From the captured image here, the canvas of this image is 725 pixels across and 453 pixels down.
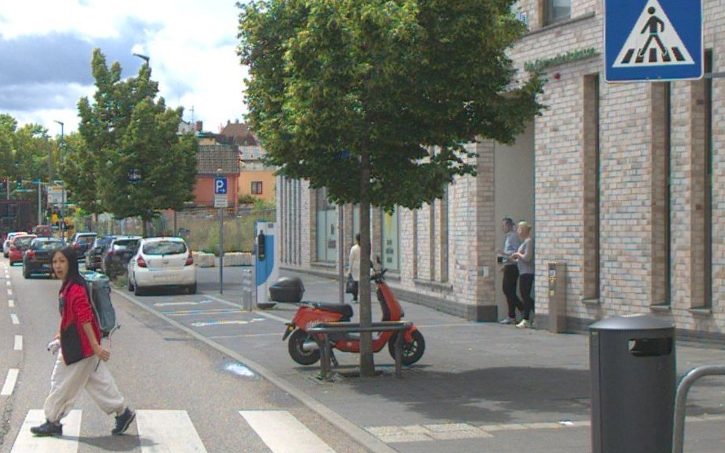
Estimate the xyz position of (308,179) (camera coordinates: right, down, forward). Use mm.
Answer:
(-639, -530, 15556)

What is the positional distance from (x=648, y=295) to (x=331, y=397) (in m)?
6.91

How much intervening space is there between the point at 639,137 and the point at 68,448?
11403 millimetres

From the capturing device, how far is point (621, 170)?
64.1 ft

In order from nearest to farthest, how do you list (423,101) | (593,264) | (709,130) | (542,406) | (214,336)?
1. (542,406)
2. (423,101)
3. (709,130)
4. (593,264)
5. (214,336)

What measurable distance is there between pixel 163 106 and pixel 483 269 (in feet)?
65.1

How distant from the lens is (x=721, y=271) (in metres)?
17.4

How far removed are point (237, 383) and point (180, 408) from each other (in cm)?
245

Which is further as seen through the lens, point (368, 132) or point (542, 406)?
point (368, 132)

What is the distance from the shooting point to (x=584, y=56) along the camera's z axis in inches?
799

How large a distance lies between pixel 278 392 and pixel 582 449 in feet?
16.1

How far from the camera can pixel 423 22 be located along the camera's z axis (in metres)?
14.6

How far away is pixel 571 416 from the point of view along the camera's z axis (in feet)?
38.2

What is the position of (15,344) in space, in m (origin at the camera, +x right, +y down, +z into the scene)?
(-5.40, 1.74, 20.12)

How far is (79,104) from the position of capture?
39939 millimetres

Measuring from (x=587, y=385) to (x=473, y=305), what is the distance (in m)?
9.88

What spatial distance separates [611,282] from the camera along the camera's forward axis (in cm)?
1977

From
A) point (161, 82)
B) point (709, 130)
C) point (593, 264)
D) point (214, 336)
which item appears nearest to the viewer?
point (709, 130)

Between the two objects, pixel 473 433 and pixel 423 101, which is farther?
pixel 423 101

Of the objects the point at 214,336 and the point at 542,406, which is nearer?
the point at 542,406

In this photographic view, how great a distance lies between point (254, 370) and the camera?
16.5 meters

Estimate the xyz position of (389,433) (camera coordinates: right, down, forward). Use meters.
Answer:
(0.23, 1.63, 10.97)

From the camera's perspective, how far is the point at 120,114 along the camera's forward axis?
41.8 m
